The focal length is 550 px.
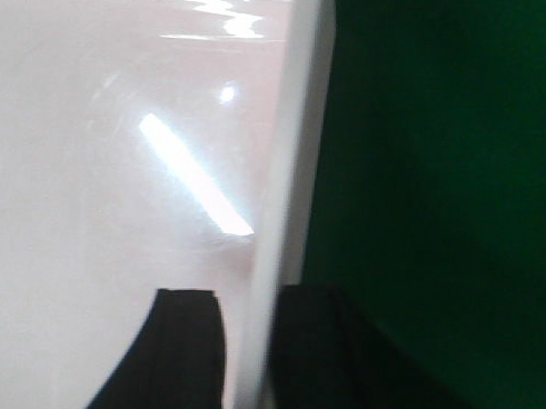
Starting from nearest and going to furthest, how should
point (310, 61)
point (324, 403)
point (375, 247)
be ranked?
point (324, 403) < point (310, 61) < point (375, 247)

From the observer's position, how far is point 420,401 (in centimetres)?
7.6

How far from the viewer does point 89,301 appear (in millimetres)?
208

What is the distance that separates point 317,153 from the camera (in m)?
0.202

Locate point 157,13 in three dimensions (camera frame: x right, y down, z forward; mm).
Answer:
(-45, -74, 209)

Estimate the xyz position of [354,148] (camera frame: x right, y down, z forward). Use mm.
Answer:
(30, -21, 205)

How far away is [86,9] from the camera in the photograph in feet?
0.695

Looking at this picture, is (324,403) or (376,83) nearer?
(324,403)

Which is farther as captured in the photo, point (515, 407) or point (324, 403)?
point (515, 407)

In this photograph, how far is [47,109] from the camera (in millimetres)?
212

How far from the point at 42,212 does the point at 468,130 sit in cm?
15.9

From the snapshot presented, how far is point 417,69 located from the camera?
7.52 inches

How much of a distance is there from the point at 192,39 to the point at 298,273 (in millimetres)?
98

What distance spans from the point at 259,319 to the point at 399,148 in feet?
0.384

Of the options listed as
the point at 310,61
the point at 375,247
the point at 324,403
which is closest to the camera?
the point at 324,403

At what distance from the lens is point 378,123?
201 millimetres

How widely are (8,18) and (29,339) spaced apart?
0.415ft

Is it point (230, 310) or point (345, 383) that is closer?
point (345, 383)

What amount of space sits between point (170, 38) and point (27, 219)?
0.090m

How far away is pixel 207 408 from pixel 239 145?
141mm

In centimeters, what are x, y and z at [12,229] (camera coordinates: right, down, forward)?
(-10.2, 1.0, 21.2)

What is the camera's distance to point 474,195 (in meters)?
0.190

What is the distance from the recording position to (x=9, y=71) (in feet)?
0.699
